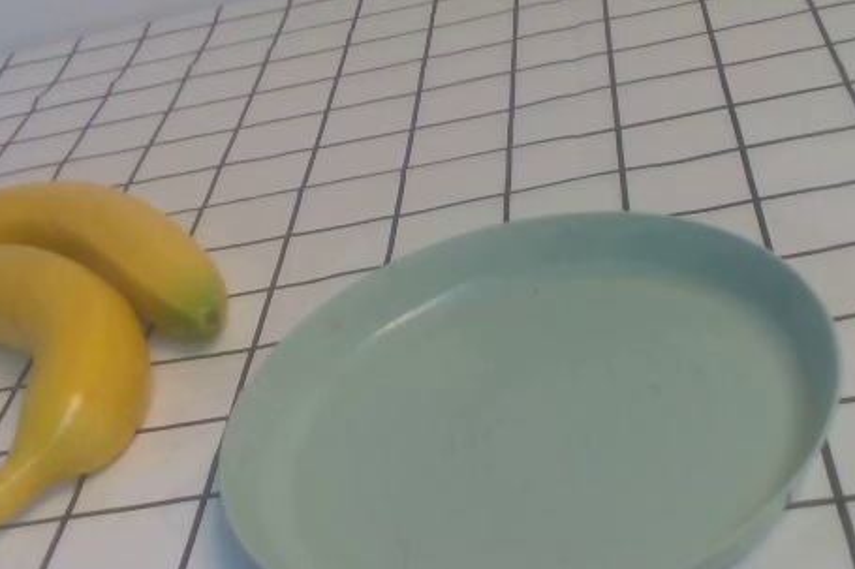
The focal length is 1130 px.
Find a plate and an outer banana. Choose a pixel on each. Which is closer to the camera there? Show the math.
Plate: pixel (540, 423), depth ≈ 34.3 cm
Outer banana: pixel (23, 297), depth ≈ 40.7 cm
Depths: 34.3 < 40.7
Closer: plate
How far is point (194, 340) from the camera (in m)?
0.424
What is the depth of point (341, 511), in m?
0.332
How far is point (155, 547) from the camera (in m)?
0.342
